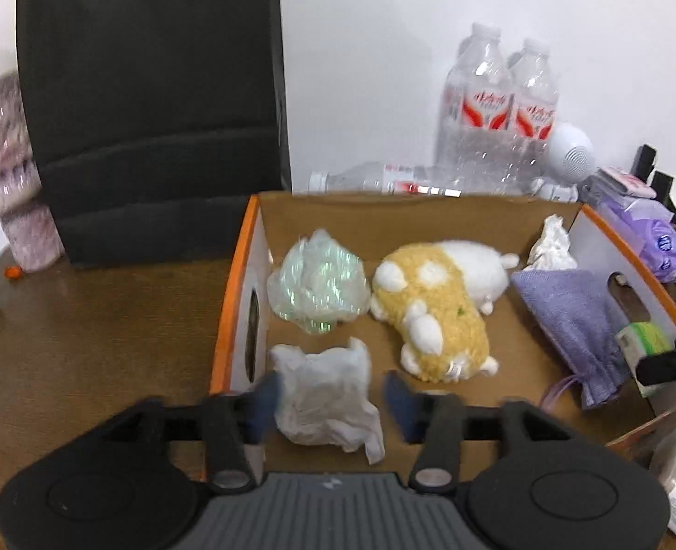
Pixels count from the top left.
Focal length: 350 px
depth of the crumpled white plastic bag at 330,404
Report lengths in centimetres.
17.2 cm
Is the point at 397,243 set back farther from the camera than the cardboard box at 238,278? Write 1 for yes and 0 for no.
1
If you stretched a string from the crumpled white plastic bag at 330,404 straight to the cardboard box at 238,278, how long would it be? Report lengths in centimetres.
8.6 cm
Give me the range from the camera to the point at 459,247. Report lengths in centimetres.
25.0 cm
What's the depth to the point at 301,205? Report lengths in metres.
0.271 m
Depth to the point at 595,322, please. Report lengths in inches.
8.0 in
